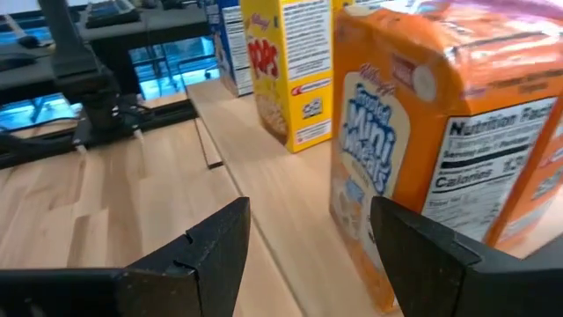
The estimated depth of the spot at (426, 39) from the camera is 7.5 centimeters.
The camera is separated from the spot at (259, 198) by 20.6 centimeters.
The distance between the lens and the spot at (67, 115) is 69.3 centimeters.
